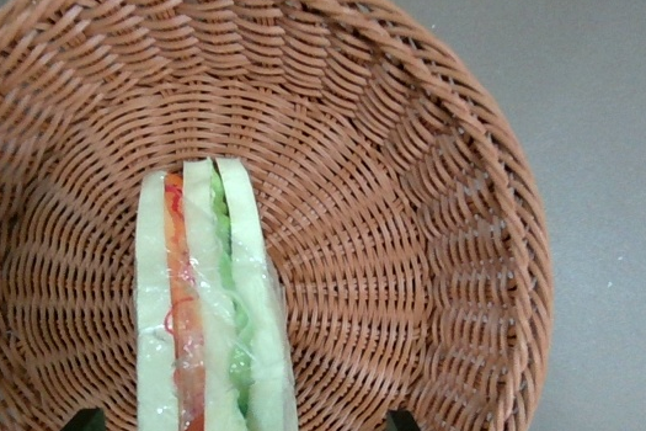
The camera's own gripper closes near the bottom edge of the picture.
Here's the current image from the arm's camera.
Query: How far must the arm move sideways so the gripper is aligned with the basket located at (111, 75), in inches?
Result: Should be 2.7 inches to the left.
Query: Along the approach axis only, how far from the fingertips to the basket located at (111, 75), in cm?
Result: Close to 8.0 centimeters.
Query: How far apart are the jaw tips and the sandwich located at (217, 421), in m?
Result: The gap is 0.024 meters.
